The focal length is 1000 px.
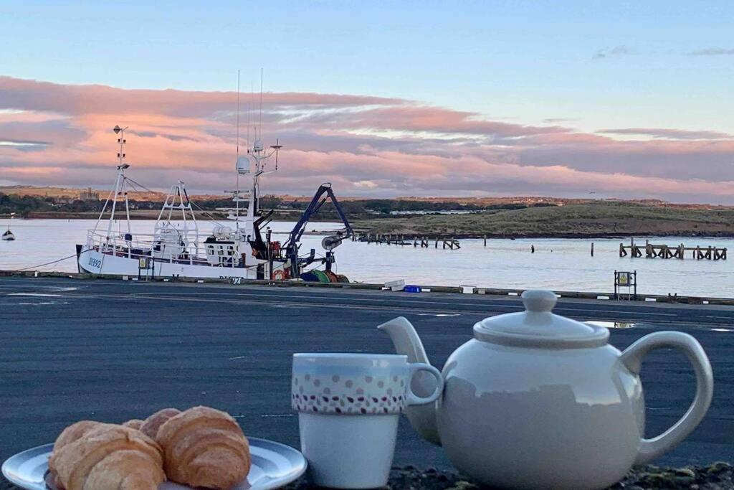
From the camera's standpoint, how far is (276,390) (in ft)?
26.8

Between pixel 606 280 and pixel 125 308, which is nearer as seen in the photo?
pixel 125 308

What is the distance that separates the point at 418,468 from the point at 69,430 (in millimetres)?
2010

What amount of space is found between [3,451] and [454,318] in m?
11.8

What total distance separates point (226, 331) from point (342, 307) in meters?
5.68

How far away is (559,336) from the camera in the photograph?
3.85m

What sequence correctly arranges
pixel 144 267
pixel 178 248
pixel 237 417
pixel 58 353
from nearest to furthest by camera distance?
pixel 237 417 → pixel 58 353 → pixel 144 267 → pixel 178 248

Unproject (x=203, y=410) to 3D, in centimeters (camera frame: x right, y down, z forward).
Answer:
(-57, 57, 344)

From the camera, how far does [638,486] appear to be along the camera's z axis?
4336 mm

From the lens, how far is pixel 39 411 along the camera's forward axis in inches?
280

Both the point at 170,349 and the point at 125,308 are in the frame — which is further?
the point at 125,308

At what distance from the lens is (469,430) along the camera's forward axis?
3857 mm

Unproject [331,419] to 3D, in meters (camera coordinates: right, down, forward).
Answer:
(-0.13, 0.65, 3.72)

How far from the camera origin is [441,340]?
1300 cm

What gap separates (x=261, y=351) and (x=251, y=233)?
3216 centimetres

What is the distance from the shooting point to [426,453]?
5598 millimetres

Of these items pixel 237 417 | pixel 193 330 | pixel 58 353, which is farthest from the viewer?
pixel 193 330

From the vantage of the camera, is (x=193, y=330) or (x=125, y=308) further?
(x=125, y=308)

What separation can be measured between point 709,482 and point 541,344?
139 cm

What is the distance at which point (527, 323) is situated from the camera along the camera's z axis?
396 centimetres

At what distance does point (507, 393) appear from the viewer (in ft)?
12.3

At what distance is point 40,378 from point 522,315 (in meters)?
6.03

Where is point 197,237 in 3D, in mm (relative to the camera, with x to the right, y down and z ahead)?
(-7187, -334, 42219)
